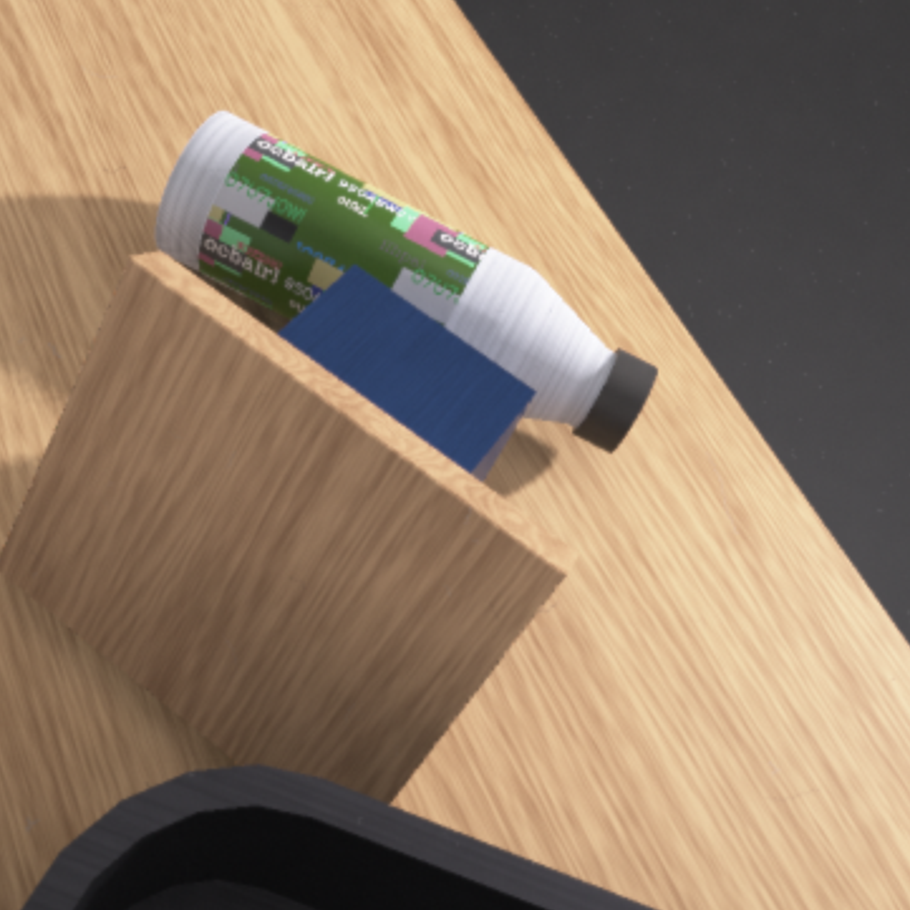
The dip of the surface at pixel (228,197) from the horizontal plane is 42°.
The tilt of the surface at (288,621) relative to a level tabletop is 60°.
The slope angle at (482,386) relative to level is 0°.
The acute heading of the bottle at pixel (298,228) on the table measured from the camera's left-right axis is 23°.
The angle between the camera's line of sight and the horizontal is 53°.
